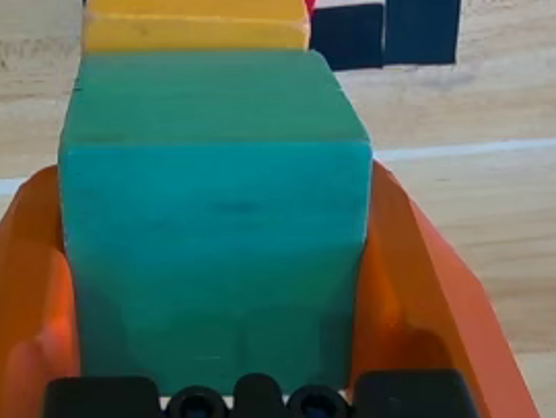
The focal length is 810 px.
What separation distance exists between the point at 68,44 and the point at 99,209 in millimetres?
125

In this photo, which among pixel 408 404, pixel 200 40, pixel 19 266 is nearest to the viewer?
pixel 408 404

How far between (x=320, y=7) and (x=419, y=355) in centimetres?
13.6

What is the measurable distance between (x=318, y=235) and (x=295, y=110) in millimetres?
18

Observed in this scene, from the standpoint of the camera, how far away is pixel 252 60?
5.10 inches

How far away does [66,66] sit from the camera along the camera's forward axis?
0.225 metres

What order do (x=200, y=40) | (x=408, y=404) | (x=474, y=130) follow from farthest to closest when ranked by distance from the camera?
(x=474, y=130)
(x=200, y=40)
(x=408, y=404)

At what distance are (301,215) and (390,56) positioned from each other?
0.128m

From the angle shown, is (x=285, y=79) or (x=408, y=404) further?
(x=285, y=79)

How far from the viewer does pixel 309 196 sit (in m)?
0.113

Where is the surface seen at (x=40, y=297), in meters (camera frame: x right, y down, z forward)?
(-0.031, 0.012, 0.104)

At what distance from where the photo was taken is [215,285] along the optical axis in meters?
0.118

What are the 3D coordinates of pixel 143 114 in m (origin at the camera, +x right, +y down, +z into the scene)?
(-0.019, -0.013, 0.113)

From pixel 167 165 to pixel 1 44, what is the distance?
13.4cm

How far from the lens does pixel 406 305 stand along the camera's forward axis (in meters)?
0.108

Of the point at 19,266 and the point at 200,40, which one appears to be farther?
the point at 200,40

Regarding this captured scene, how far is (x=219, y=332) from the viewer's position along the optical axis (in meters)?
0.122

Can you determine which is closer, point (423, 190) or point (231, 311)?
point (231, 311)

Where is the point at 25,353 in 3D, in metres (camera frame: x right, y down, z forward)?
(-0.030, 0.018, 0.096)

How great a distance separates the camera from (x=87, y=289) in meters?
0.116

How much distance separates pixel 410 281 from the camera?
0.366 ft

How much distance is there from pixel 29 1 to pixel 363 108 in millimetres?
100

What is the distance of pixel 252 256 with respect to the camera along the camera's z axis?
4.59 inches
